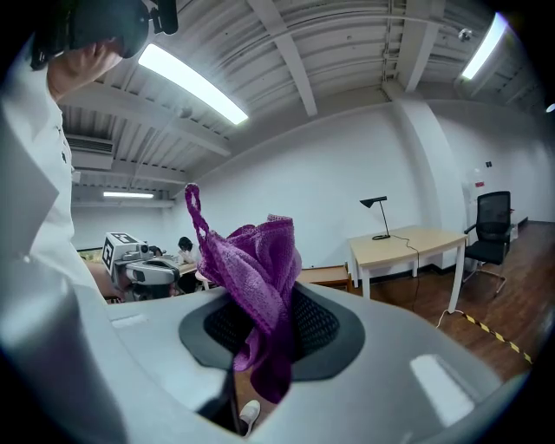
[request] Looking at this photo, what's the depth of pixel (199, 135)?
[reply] 153.4 centimetres.
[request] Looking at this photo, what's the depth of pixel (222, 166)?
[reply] 237.5 centimetres.
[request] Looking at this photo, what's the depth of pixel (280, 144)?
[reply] 191.6 centimetres.
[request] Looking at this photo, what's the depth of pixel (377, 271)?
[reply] 148.0 centimetres.
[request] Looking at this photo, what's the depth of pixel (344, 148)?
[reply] 154.9 centimetres.
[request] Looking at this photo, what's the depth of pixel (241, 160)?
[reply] 224.1 centimetres.
